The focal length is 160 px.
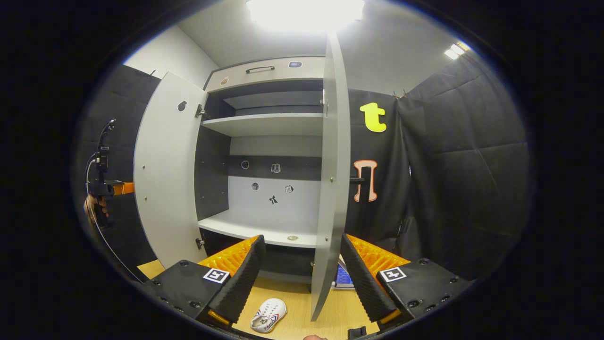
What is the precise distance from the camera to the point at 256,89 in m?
0.497

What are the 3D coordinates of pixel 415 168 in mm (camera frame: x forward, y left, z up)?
(766, -714, 32)

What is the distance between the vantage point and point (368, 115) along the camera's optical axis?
933 millimetres

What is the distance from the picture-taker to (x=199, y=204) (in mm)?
501

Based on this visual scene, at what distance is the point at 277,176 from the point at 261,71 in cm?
53.0

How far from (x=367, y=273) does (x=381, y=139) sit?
1.037 metres

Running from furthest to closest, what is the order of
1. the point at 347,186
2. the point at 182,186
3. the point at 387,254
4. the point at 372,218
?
the point at 372,218 → the point at 182,186 → the point at 347,186 → the point at 387,254

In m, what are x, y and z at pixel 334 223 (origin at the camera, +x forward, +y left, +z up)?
(0.155, -0.035, -0.063)

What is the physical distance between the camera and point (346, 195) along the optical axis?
6.13 inches

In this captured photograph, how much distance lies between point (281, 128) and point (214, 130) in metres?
0.309

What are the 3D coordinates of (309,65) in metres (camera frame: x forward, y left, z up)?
(0.401, -0.022, 0.423)

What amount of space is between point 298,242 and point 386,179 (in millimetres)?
771

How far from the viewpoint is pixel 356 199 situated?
90.8 centimetres

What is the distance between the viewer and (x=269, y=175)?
0.713 meters

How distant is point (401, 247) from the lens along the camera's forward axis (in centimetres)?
74.8

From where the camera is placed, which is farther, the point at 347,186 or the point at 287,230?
the point at 287,230

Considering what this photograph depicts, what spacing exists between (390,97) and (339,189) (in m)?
1.233

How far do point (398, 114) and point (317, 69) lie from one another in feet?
2.772

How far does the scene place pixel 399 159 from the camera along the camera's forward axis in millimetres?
881

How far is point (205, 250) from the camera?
46.1 cm

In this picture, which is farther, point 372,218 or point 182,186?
point 372,218

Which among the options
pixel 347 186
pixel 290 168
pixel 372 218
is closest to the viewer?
pixel 347 186

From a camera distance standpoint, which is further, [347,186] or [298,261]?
[298,261]
